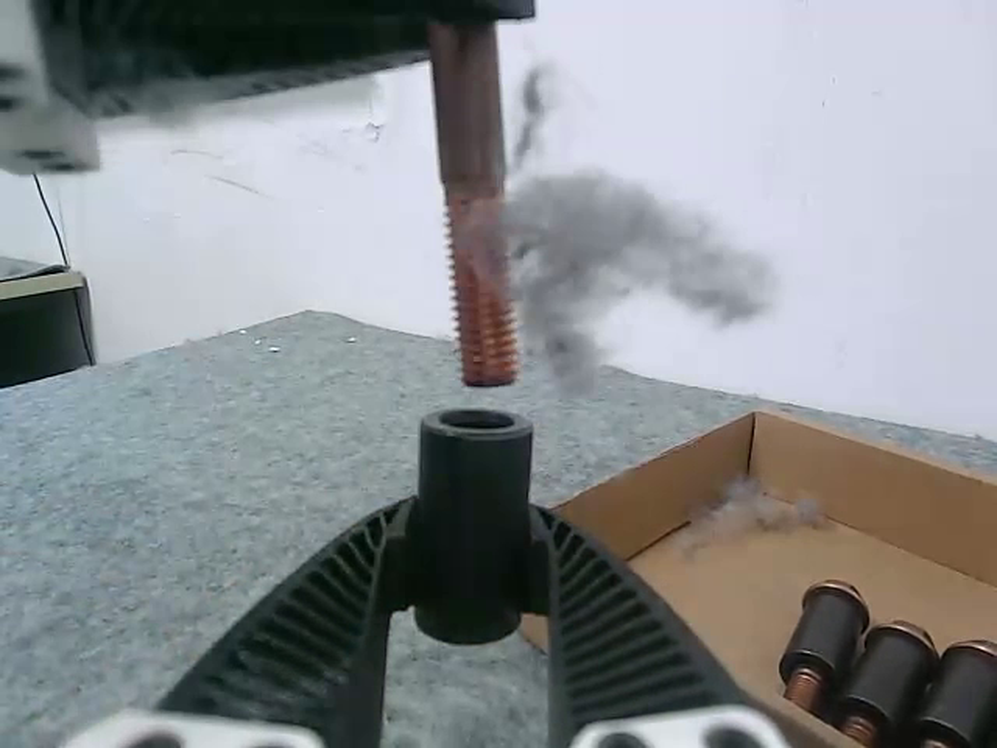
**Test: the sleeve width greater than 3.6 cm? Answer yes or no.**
No.

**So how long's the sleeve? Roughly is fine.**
4 cm.

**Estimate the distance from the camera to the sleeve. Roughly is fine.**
11 cm.

